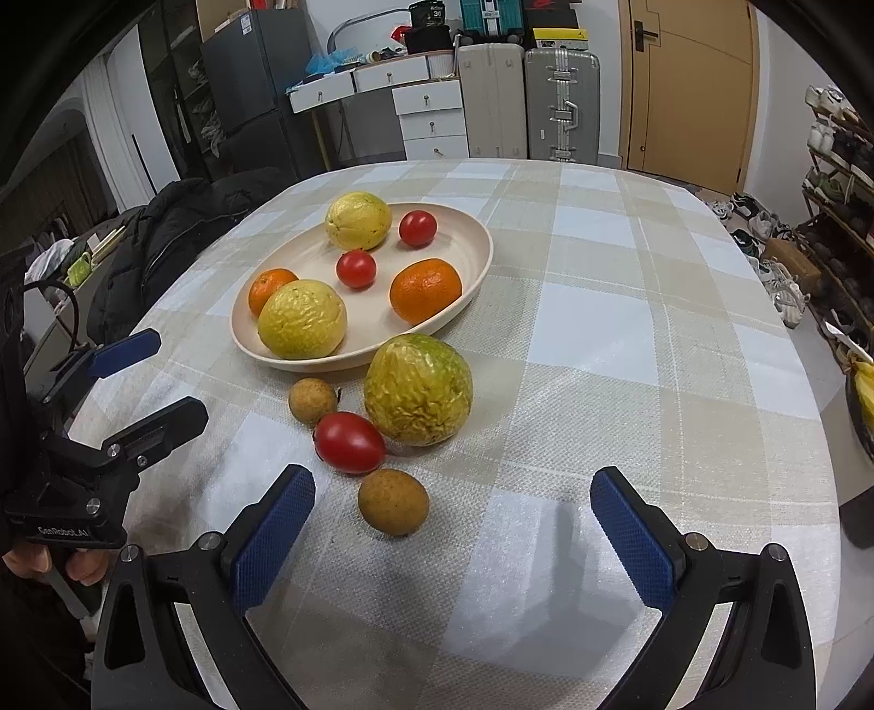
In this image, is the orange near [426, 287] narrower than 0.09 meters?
yes
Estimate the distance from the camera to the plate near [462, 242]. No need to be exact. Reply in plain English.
I'd say 0.25 meters.
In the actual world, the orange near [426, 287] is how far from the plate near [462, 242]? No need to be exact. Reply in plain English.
Straight line: 0.09 meters.
